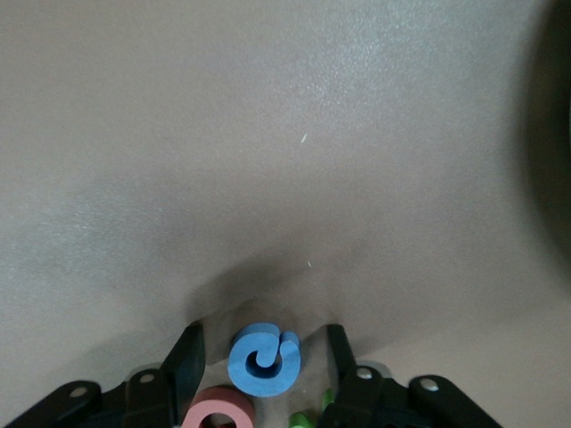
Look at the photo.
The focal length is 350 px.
### The blue letter located at 264,358 — depth? Round it. Say it as you would aloud.
fifteen centimetres

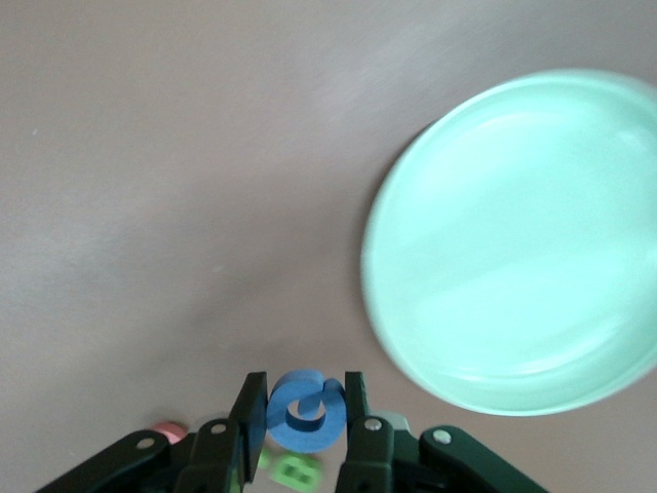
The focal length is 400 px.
### The pale green plate located at 512,245 — depth? Round it. Say it as you would aloud.
twenty-four centimetres

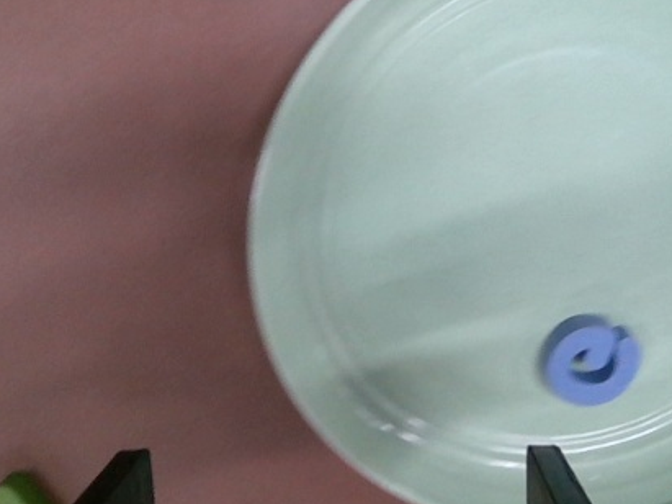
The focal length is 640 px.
### The spot at pixel 15,113 — depth? Round it. Say it as you would aloud.
twenty centimetres

